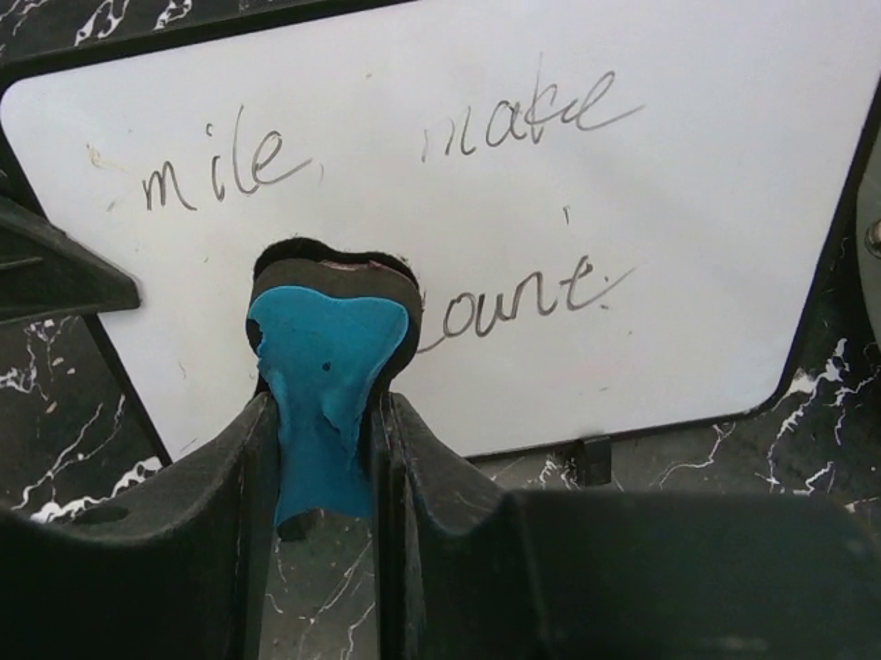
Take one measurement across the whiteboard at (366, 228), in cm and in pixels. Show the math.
Physical size ≈ 29.2 cm
Edge pixels: (68, 232), (832, 222)
Size in the image = √((832 − 68)² + (232 − 222)²) = 764 px
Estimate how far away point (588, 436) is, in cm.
29.8
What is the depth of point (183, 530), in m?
0.063
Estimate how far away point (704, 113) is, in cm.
20.4
